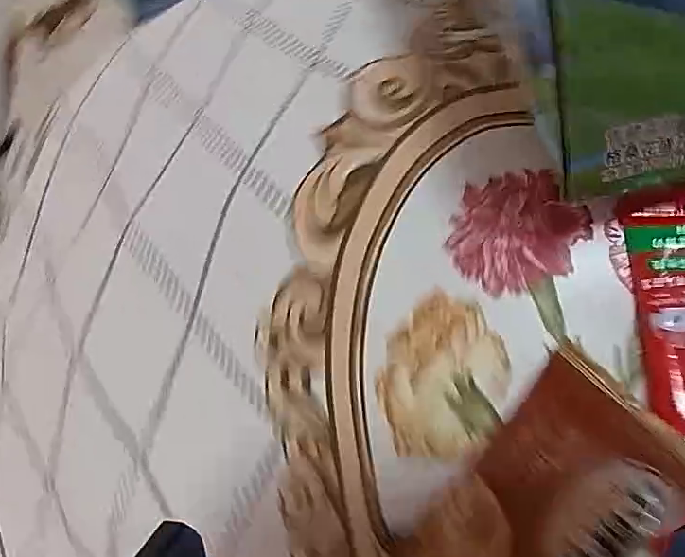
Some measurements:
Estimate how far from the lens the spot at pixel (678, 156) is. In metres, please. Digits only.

0.15

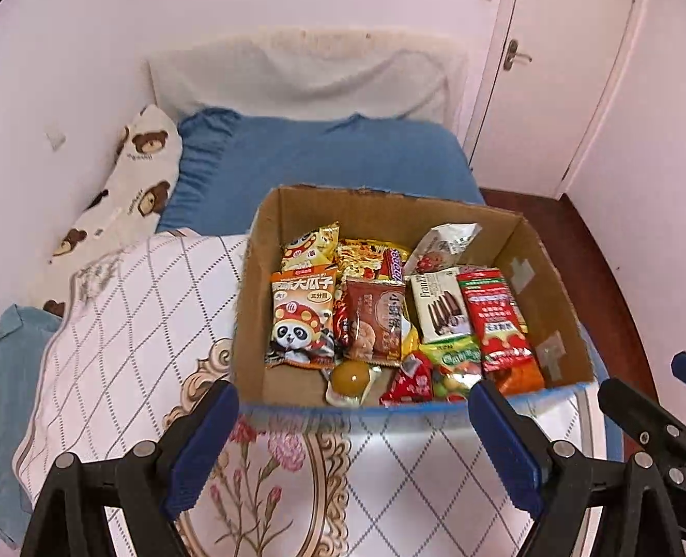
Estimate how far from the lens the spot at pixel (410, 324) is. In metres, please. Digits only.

0.35

